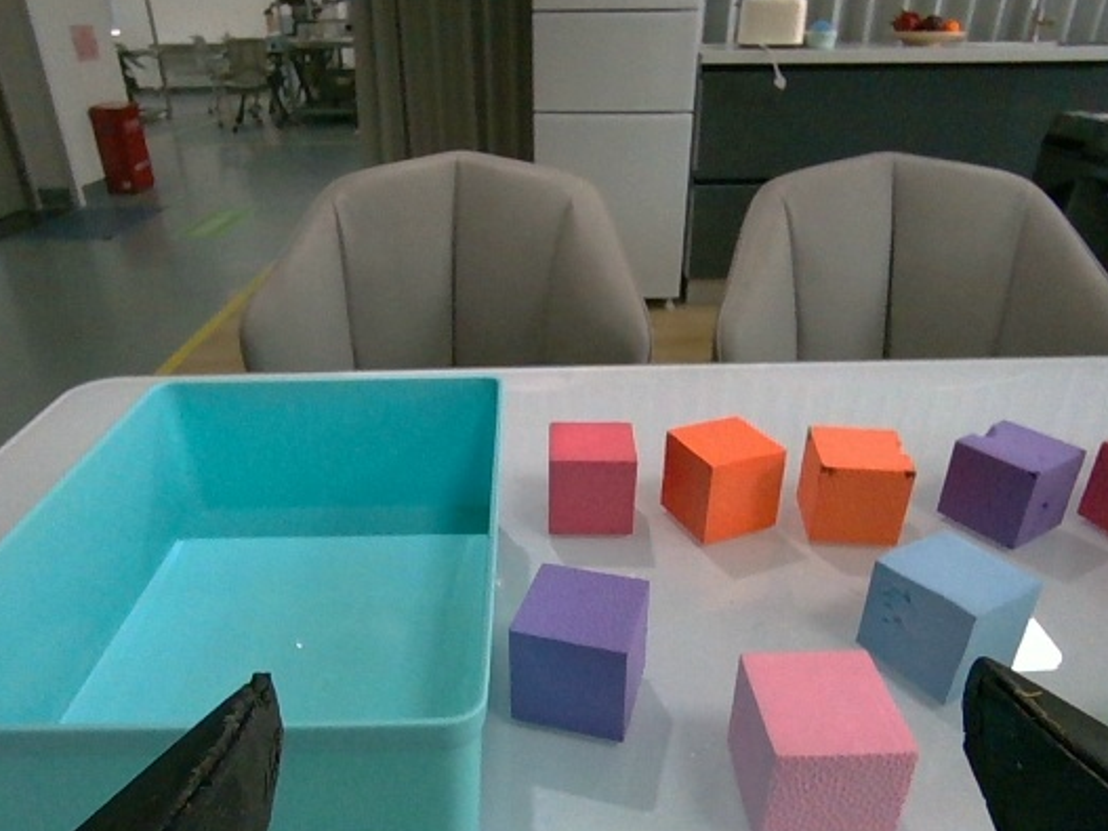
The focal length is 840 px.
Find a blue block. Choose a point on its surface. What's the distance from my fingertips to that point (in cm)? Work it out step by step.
Where the fingertips would meet: pixel (596, 669), depth ≈ 10.2 cm
Blue block: pixel (945, 613), depth ≈ 41.9 cm
Forward = object depth - fingertip depth = 41.9 - 10.2 = 31.7 cm
Right of the fingertips ≈ 20.3 cm
Down from the fingertips ≈ 3.9 cm
Total distance = √(forward² + right² + down²) = √(31.7² + 20.3² + 3.9²) = 37.8 cm
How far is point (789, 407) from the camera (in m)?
0.78
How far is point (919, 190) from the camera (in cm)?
106.0
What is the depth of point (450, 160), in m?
1.06
